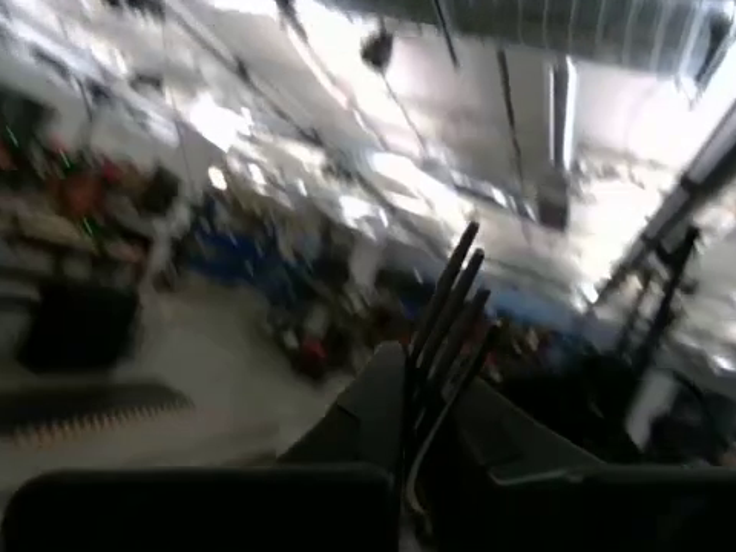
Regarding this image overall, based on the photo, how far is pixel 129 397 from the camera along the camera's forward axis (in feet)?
10.843

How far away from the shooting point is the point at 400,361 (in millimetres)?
93

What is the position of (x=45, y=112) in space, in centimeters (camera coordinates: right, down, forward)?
(-283.2, -143.2, 430.6)

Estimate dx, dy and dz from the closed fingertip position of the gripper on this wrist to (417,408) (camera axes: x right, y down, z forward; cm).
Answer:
(-0.1, 0.4, -2.1)

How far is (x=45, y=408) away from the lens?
108.13 inches

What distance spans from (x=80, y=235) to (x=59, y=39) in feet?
6.472

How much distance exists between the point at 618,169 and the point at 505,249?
166.1 cm

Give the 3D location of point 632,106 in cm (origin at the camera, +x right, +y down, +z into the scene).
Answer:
(165.0, -105.6, 309.0)

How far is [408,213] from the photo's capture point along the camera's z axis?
5.594m

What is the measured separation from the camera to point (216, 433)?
3.316m

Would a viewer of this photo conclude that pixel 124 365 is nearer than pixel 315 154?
Yes

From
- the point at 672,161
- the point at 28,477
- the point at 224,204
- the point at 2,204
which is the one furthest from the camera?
the point at 224,204

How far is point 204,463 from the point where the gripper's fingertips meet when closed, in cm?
311.4

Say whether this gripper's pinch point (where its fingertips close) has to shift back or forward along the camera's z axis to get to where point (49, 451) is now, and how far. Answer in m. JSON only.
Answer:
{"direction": "forward", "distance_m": 2.272}

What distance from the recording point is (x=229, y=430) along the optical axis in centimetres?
344.7

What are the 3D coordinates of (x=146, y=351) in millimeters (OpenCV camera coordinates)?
(-1915, 657, 4257)

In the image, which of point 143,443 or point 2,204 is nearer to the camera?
point 143,443

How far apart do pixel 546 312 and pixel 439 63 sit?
2.910 metres

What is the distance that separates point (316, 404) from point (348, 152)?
2756 millimetres

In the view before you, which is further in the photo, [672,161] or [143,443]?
[672,161]

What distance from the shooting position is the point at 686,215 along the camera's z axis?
2.707 m

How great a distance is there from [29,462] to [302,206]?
12.838 ft

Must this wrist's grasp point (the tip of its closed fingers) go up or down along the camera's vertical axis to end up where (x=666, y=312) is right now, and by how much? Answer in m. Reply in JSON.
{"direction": "down", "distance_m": 0.100}

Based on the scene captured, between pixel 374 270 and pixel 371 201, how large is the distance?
0.782 meters

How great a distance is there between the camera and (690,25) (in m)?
2.078

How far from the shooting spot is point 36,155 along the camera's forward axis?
11.815 feet

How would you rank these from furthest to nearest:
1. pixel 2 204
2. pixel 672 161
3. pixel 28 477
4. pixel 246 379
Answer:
pixel 246 379 → pixel 672 161 → pixel 2 204 → pixel 28 477
